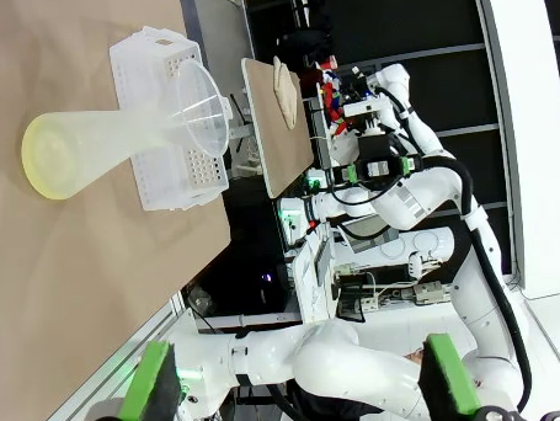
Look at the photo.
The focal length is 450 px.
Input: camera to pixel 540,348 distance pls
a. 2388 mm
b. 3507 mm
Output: b. 3507 mm
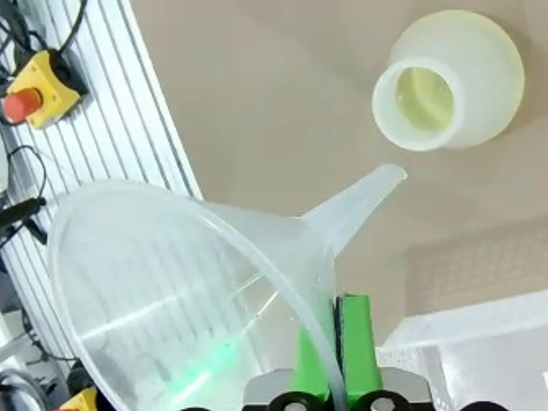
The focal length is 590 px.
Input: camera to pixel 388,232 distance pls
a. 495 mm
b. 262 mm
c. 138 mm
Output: a. 495 mm
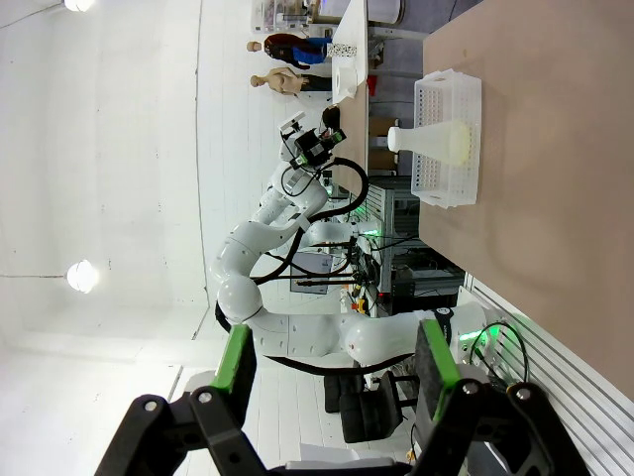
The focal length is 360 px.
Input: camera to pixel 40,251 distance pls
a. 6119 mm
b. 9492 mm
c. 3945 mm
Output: c. 3945 mm
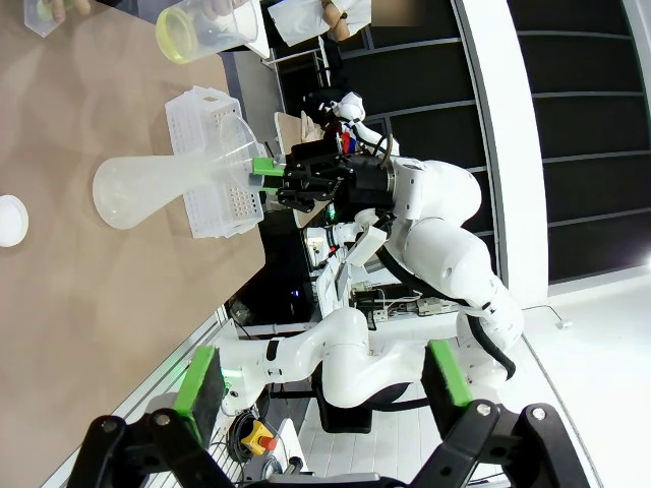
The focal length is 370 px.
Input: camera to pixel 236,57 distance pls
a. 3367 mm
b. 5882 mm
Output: a. 3367 mm
